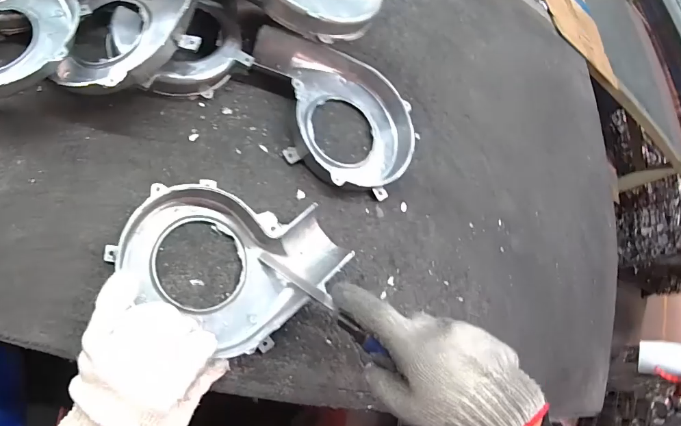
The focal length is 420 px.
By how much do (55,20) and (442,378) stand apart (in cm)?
46.4

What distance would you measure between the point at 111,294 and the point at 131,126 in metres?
0.167

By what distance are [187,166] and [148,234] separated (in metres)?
0.076

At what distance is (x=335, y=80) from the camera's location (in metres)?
0.481

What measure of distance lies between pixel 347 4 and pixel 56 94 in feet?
1.008

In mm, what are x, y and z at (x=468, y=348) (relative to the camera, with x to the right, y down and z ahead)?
(98, 93, 289)

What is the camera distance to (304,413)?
1.812 ft

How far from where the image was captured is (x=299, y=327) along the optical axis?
393 mm

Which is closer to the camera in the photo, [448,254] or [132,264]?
[132,264]

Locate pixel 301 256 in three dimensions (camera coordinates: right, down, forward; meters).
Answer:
(-0.038, 0.042, 0.408)

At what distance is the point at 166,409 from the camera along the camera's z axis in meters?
0.264

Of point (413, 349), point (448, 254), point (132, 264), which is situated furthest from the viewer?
point (448, 254)

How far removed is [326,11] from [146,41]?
0.572ft

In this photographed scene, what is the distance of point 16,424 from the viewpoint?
0.422 metres

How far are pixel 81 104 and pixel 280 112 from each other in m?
0.206

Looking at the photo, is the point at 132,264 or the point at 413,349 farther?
the point at 132,264

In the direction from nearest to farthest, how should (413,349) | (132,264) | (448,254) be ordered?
1. (413,349)
2. (132,264)
3. (448,254)

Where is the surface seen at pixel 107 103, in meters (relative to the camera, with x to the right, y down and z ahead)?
(-0.220, -0.112, 0.356)

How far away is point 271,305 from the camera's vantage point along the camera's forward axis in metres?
0.383

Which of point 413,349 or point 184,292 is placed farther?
point 184,292

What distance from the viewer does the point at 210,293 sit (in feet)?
1.179

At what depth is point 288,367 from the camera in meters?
0.377

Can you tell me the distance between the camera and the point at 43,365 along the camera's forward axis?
46.1 cm
